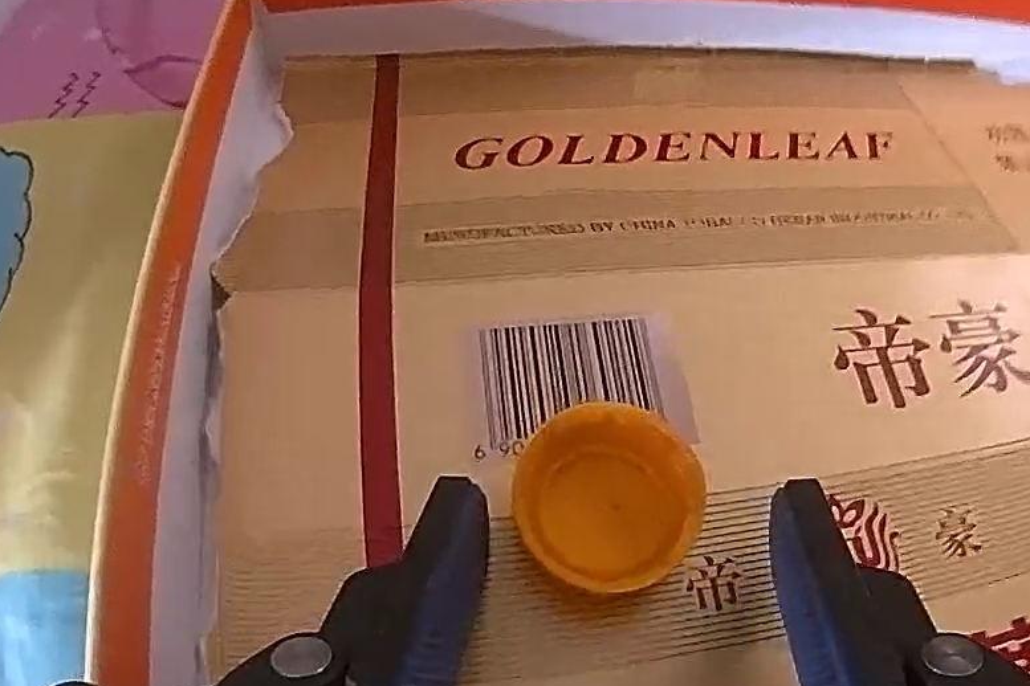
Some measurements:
[request] The round orange plastic cap @ (609, 494) — how wide is it in reality? Reply in plain English.
[reply] roughly 3.0 centimetres
[request] How much distance separates the camera from the shallow orange-rimmed cardboard tray @ (418, 4)? Reply in plain English.
[reply] That's 19.8 centimetres.
